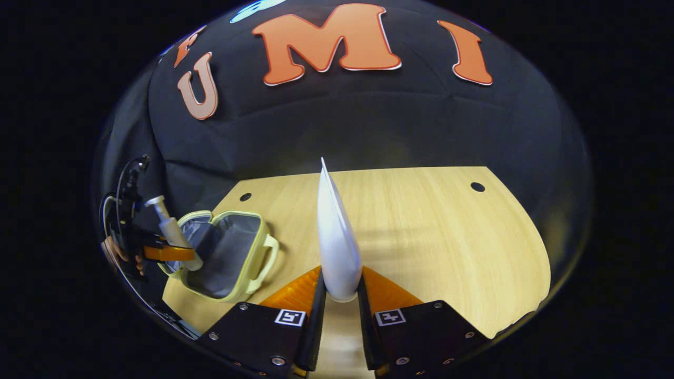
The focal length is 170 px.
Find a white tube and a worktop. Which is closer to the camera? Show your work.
White tube: at (334, 237), depth ≈ 10.2 cm
Worktop: at (432, 237), depth ≈ 33.7 cm
Compare the depths: 10.2 < 33.7
Closer: white tube
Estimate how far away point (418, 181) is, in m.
0.495
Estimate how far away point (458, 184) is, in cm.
44.8
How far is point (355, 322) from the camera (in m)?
0.216
